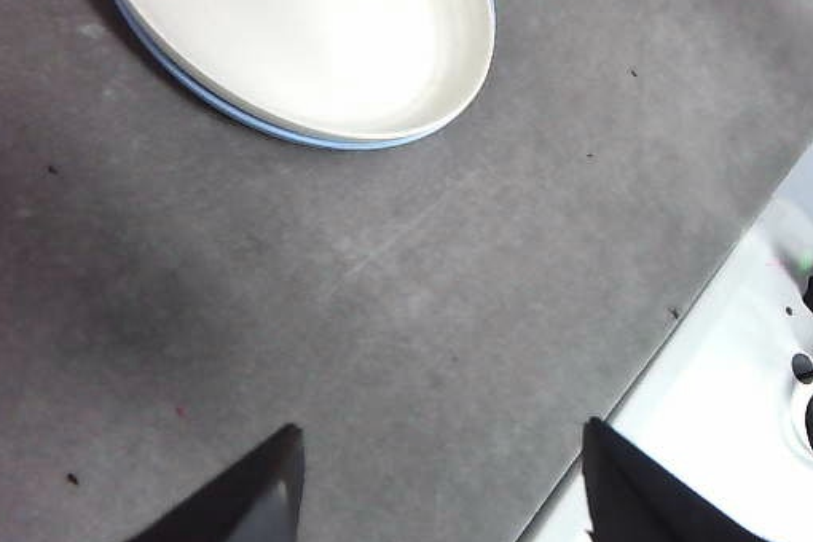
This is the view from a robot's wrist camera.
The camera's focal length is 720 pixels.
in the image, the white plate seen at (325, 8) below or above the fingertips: Above.
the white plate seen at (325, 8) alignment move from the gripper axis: Left: 6 cm, up: 7 cm.
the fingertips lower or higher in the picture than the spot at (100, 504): Higher.
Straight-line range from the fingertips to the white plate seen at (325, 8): 31 cm.
